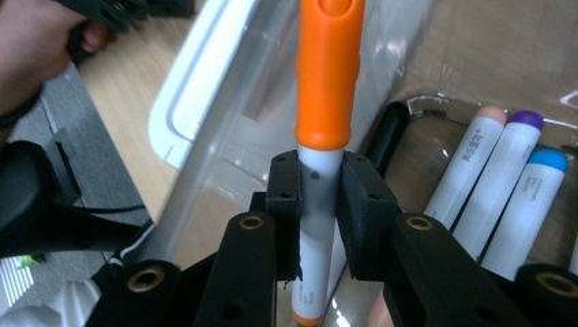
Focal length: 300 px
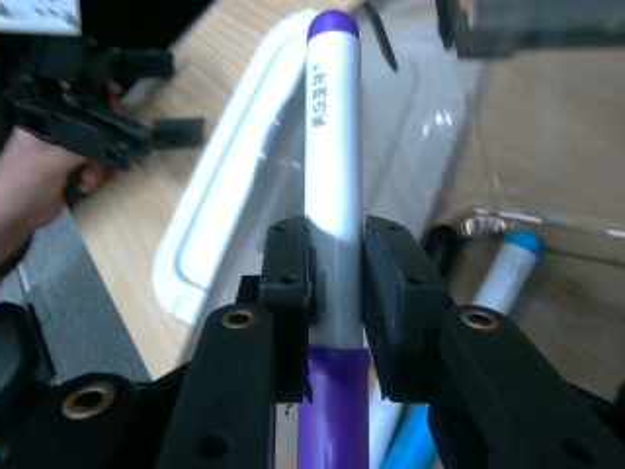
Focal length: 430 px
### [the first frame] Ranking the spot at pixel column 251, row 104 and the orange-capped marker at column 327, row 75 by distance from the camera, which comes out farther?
the spot at pixel column 251, row 104

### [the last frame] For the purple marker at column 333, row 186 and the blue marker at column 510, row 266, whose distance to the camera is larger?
the blue marker

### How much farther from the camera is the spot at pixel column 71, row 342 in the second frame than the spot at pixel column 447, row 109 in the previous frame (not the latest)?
111.0 cm

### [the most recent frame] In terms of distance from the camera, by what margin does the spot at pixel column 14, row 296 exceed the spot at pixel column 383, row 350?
142.0 cm

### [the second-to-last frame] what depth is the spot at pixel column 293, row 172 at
9.0 cm

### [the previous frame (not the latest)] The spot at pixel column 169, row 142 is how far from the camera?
24.1 cm

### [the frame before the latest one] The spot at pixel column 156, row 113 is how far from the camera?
25.1 cm

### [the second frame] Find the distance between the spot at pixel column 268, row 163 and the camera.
25.0 cm

